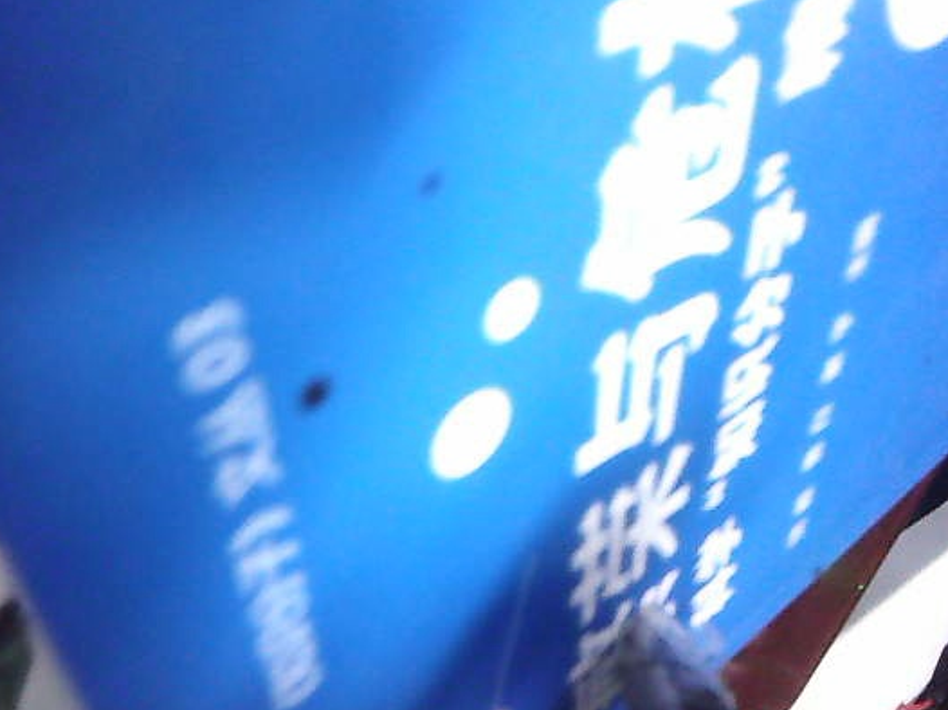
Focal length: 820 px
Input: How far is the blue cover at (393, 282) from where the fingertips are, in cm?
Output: Estimated at 5.9 cm.
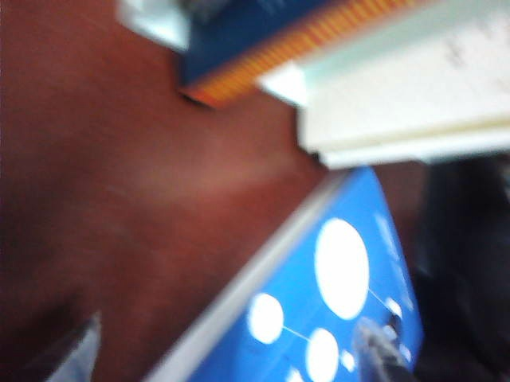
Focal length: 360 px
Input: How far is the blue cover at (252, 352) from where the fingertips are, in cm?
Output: Estimated at 8.0 cm.
